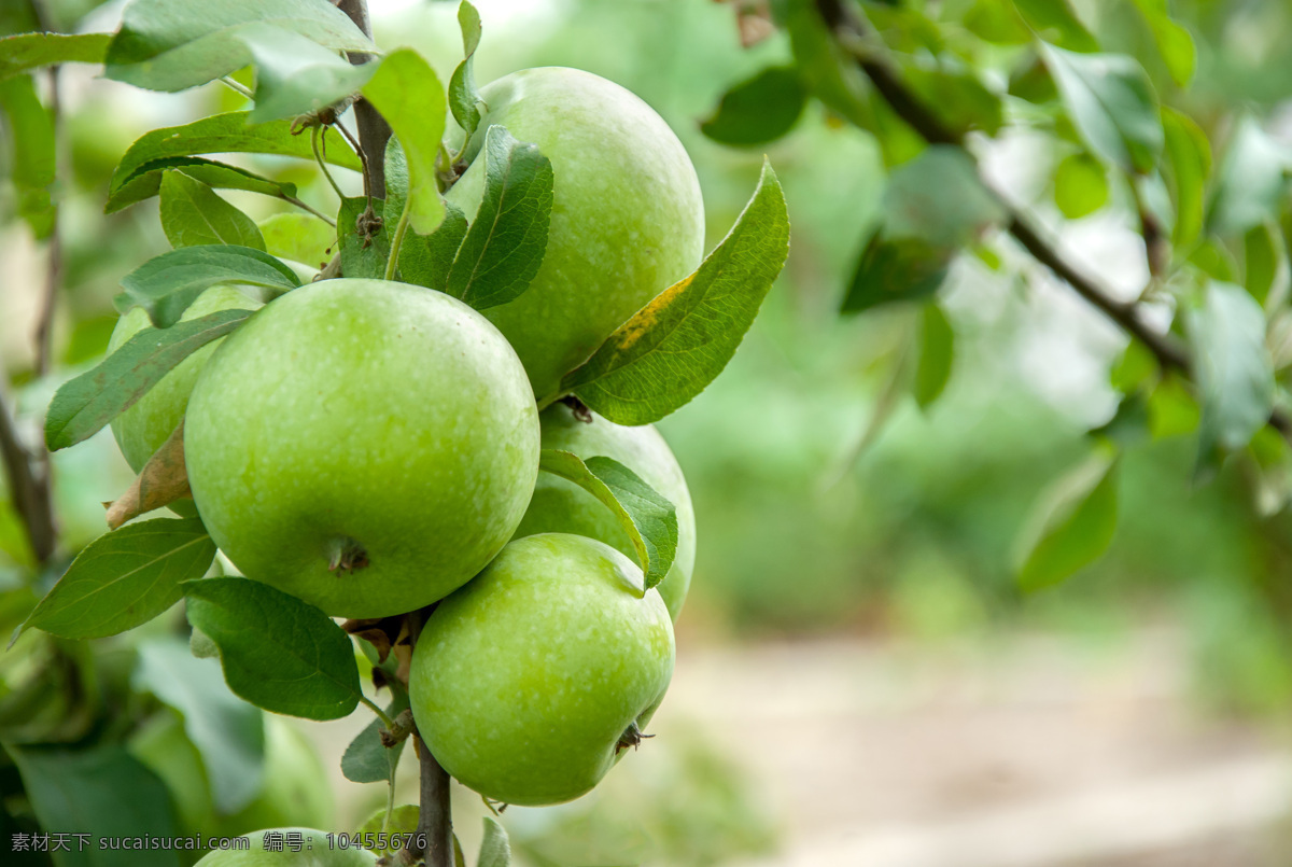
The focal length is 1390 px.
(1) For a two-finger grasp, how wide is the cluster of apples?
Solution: The cluster of apples: about 121 mm.
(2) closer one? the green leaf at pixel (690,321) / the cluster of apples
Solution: Closer: the cluster of apples
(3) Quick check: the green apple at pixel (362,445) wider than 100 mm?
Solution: Nope
